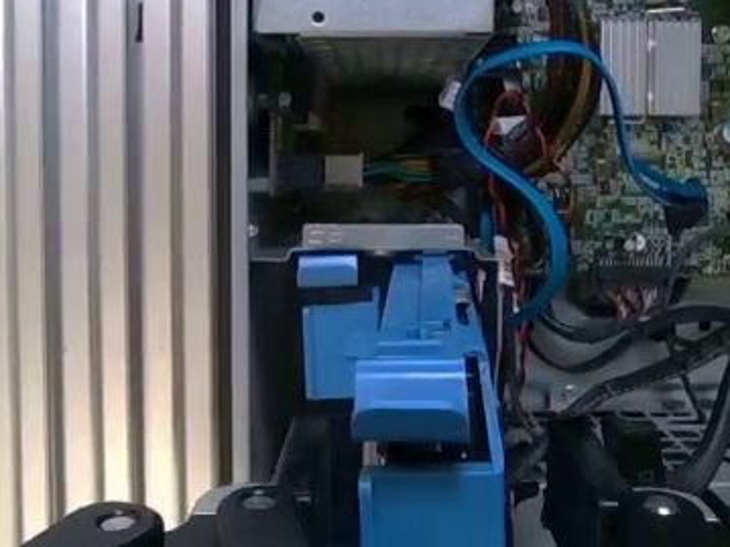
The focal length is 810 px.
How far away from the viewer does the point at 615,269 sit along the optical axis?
0.35m

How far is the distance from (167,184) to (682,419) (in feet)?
0.82

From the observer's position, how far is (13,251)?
1.214 feet

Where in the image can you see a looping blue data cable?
[552,234]

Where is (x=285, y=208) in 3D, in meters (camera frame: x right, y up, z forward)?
(-0.024, 0.020, 0.244)

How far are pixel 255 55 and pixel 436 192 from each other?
108 millimetres

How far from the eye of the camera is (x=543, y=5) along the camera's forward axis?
1.056 feet

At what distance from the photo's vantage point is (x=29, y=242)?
1.210 ft

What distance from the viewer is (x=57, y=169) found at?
1.200 feet

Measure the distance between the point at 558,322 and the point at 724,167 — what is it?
101mm

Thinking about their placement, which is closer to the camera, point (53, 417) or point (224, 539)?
point (224, 539)

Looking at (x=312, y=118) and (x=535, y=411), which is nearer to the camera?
(x=312, y=118)

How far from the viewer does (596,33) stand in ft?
1.11

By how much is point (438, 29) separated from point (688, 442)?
211 millimetres

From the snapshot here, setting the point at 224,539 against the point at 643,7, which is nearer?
the point at 224,539

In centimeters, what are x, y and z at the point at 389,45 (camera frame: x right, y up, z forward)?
(0.7, 6.4, 22.1)

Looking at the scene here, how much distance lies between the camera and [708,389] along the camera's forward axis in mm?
372

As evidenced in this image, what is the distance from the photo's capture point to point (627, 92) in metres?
0.34
